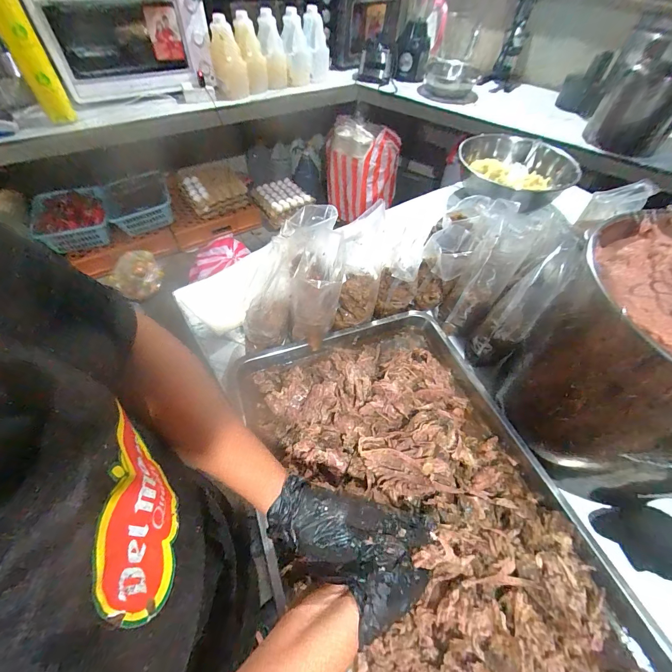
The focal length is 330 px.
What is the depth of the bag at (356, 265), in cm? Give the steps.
Edges: (381, 201), (333, 329)
Physical size ≈ 23.9 cm
Size in pixels = √((381 - 333)² + (329 - 201)²) = 137 px
Depth = focal length × physical size / size in pixels = 330 × 23.9 / 137 = 57.6 cm
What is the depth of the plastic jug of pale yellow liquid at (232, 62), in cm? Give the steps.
Edges: (217, 13), (237, 100)
Physical size ≈ 36.5 cm
Size in pixels = √((237 - 217)² + (100 - 13)²) = 89 px
Depth = focal length × physical size / size in pixels = 330 × 36.5 / 89 = 135.3 cm
